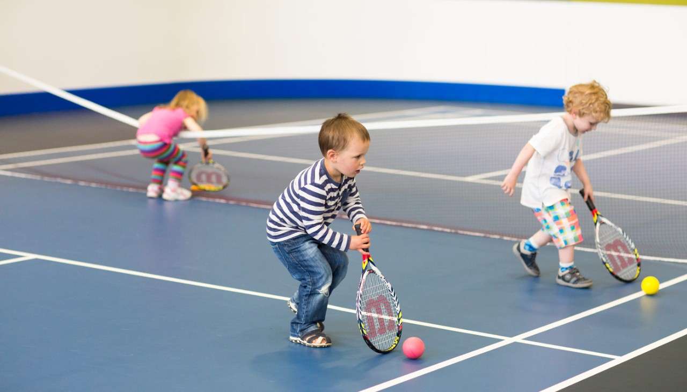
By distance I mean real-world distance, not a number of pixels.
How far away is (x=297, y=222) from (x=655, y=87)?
34.6 feet

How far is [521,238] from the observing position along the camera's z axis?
7113 mm

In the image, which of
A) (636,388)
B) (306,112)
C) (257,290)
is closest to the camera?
(636,388)

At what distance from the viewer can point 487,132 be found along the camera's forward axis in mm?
12766

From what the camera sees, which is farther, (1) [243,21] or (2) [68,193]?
(1) [243,21]

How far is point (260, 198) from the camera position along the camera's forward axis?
27.5 feet

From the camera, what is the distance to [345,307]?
5.50 m

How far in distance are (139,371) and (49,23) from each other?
10.2 metres

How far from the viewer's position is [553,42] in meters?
15.0

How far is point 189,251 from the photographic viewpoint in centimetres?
661

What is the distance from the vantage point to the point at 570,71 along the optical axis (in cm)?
1489

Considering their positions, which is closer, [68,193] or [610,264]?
[610,264]

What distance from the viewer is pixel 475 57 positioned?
1570 cm

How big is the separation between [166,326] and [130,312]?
1.03ft

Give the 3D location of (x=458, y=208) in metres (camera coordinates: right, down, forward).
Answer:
(0.91, 0.10, 8.14)

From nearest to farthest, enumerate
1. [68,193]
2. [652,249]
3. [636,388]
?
[636,388] → [652,249] → [68,193]

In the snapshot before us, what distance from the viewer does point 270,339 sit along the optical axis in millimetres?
4965

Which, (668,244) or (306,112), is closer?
(668,244)

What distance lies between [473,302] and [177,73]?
427 inches

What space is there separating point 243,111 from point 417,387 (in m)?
10.4

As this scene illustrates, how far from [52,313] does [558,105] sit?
10983 millimetres

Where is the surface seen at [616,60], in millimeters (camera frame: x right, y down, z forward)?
(3838, -1898, 14430)

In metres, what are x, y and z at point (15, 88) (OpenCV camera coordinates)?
(-4.30, -1.41, 13.48)
